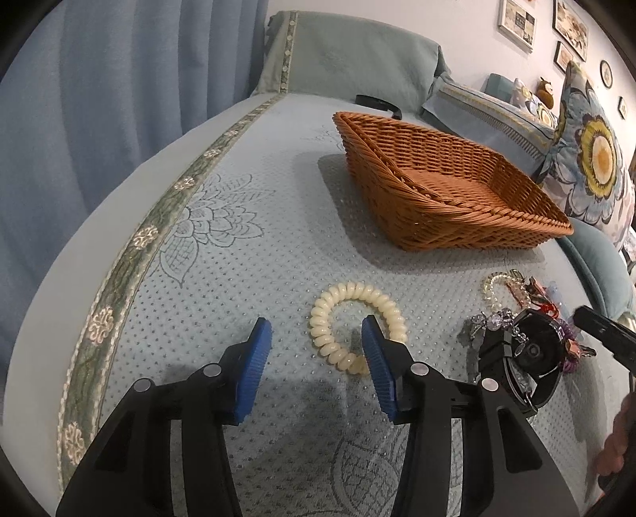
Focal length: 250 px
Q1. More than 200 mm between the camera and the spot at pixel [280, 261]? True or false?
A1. false

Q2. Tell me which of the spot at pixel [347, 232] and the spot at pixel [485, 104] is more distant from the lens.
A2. Farther: the spot at pixel [485, 104]

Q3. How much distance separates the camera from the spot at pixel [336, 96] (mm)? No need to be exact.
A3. It's 863 mm away.

